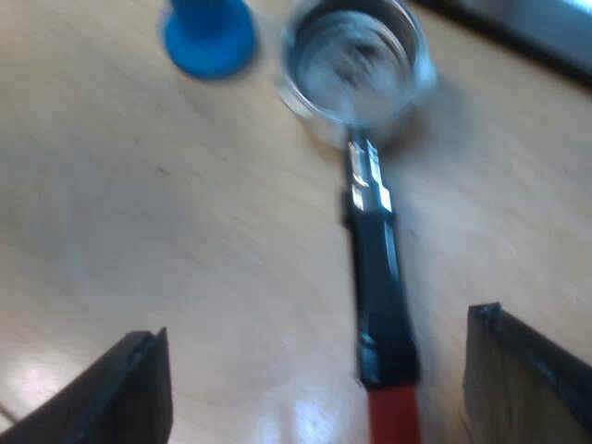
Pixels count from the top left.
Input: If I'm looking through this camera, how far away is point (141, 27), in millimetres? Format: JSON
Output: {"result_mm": 315}
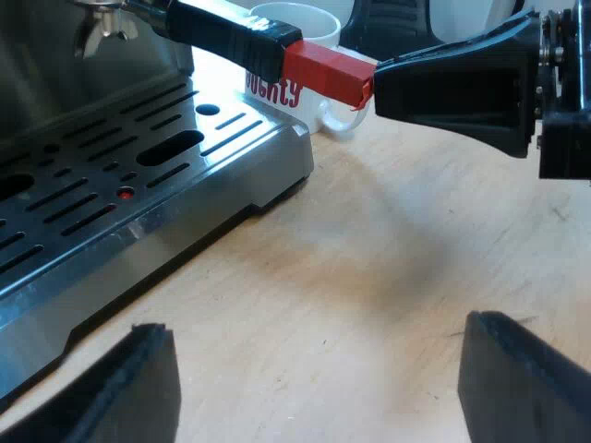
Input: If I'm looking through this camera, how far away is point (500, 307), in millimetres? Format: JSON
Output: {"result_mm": 386}
